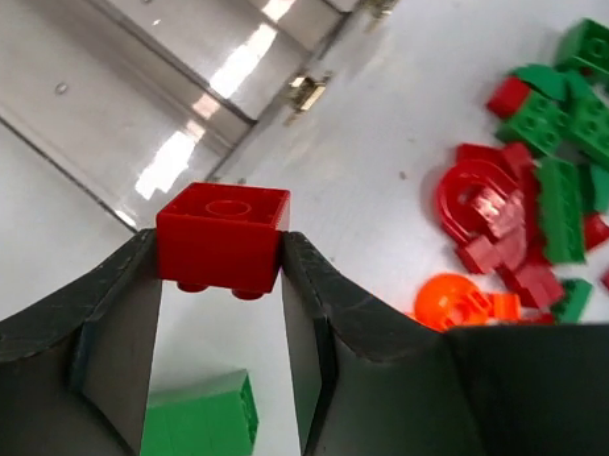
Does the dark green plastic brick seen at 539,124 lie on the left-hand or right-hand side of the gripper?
Right.
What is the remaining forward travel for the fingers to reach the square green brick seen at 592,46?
Roughly 203 mm.
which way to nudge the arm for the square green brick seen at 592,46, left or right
Right.
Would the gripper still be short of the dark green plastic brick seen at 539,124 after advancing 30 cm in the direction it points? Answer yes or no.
No.
